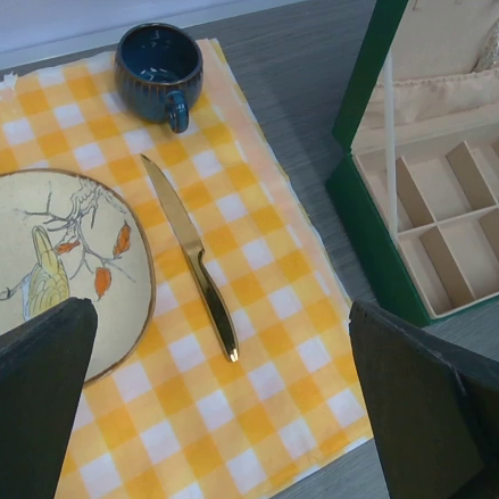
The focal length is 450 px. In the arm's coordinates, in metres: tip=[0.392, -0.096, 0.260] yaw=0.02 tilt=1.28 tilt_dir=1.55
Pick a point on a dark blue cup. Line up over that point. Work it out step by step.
Dark blue cup: at (157, 57)
Spot straight below the gripper: (180, 391)
Error right in the image: about -0.038 m
Error up in the image: about 0.317 m
Image right, in the arm's axes = (cos(yaw), sin(yaw)) = (cos(0.02), sin(0.02)) = (1.000, 0.020)
Image up, in the arm's axes = (-sin(yaw), cos(yaw)) = (-0.020, 1.000)
Move = error right * image right + error up * image up = -0.038 * (1.000, 0.020) + 0.317 * (-0.020, 1.000) = (-0.044, 0.316) m
New position = tip + move = (0.392, -0.096) + (-0.044, 0.316) = (0.348, 0.220) m
Length of the move = sqrt((-0.044)^2 + 0.316^2) = 0.319 m
Lined up before the move (within 0.02 m)? 0.319 >= 0.02, so no
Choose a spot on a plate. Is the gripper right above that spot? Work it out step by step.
Plate: at (26, 241)
Spot straight below the gripper: (180, 391)
Error right in the image: about -0.137 m
Error up in the image: about 0.119 m
Image right, in the arm's axes = (cos(yaw), sin(yaw)) = (cos(0.02), sin(0.02)) = (1.000, 0.020)
Image up, in the arm's axes = (-sin(yaw), cos(yaw)) = (-0.020, 1.000)
Move = error right * image right + error up * image up = -0.137 * (1.000, 0.020) + 0.119 * (-0.020, 1.000) = (-0.139, 0.116) m
New position = tip + move = (0.392, -0.096) + (-0.139, 0.116) = (0.253, 0.020) m
Length of the move = sqrt((-0.139)^2 + 0.116^2) = 0.181 m
Lined up (within 0.02 m)? 0.181 >= 0.02, so no
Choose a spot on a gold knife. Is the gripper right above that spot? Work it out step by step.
Gold knife: at (177, 216)
Spot straight below the gripper: (180, 391)
Error right in the image: about -0.009 m
Error up in the image: about 0.157 m
Image right, in the arm's axes = (cos(yaw), sin(yaw)) = (cos(0.02), sin(0.02)) = (1.000, 0.020)
Image up, in the arm's axes = (-sin(yaw), cos(yaw)) = (-0.020, 1.000)
Move = error right * image right + error up * image up = -0.009 * (1.000, 0.020) + 0.157 * (-0.020, 1.000) = (-0.012, 0.157) m
New position = tip + move = (0.392, -0.096) + (-0.012, 0.157) = (0.380, 0.061) m
Length of the move = sqrt((-0.012)^2 + 0.157^2) = 0.157 m
Lined up (within 0.02 m)? 0.157 >= 0.02, so no
